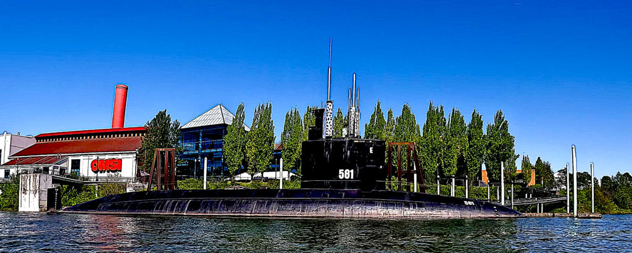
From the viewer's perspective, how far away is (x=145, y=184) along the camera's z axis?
5212cm

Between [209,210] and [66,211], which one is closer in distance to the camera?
[209,210]

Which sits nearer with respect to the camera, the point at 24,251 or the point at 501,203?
the point at 24,251

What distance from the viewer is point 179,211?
29.0m

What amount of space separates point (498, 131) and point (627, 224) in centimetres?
2920

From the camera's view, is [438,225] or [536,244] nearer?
[536,244]

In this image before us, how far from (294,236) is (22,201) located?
1211 inches

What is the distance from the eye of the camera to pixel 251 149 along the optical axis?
61531 mm

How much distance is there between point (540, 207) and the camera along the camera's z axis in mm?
54719

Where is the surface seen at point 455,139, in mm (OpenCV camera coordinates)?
(15679, 1419, 59812)

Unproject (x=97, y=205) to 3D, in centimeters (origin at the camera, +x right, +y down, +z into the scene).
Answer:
(-1316, 474, 3216)

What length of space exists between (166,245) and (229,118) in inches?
2411

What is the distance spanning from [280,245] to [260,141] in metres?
45.4

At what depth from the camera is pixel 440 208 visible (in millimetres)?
25953

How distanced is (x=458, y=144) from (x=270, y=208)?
37902 millimetres

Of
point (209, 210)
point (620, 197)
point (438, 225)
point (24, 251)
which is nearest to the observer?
point (24, 251)

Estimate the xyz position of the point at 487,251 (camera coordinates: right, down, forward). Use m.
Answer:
(5.36, 3.90, 16.64)

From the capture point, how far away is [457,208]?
85.8ft

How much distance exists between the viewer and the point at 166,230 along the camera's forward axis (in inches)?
858

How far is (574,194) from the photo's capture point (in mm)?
32656

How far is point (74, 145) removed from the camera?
221 ft

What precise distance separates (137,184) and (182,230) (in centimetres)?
2924

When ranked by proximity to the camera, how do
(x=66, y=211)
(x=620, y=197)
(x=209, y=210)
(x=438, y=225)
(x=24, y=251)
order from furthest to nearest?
(x=620, y=197) → (x=66, y=211) → (x=209, y=210) → (x=438, y=225) → (x=24, y=251)
